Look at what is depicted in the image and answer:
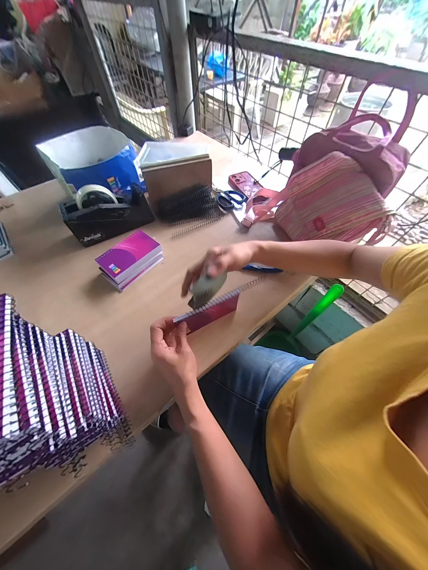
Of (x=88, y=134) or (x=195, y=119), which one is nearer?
(x=88, y=134)

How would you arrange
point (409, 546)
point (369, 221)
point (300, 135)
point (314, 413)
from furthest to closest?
point (300, 135), point (369, 221), point (314, 413), point (409, 546)

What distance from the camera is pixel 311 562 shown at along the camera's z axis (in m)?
0.151

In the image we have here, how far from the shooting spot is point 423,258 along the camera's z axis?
0.736 ft

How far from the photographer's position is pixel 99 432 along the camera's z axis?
0.795ft

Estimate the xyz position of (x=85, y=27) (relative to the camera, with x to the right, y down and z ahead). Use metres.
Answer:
(-0.806, -1.611, 1.218)

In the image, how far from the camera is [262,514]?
244 millimetres

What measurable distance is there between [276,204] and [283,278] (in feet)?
0.863

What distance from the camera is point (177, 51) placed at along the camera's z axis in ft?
2.377

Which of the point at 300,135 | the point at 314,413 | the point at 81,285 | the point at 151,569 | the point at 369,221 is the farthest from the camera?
the point at 151,569

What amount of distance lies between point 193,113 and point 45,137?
1.842m

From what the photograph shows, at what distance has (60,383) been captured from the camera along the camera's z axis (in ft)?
0.750

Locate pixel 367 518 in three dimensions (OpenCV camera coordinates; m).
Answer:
(0.102, 0.155, 0.129)

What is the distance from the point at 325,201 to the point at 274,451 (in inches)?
20.73

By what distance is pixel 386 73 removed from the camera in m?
0.414

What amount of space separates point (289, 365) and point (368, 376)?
1.105ft

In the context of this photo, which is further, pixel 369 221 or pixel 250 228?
pixel 250 228

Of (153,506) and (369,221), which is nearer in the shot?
(369,221)

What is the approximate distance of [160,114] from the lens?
3.568 feet

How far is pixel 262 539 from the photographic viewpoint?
22.0 cm

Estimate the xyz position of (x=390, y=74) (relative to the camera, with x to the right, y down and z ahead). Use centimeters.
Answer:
(36.9, -44.0, 40.7)

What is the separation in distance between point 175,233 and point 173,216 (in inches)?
2.26

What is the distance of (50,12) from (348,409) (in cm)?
261.9
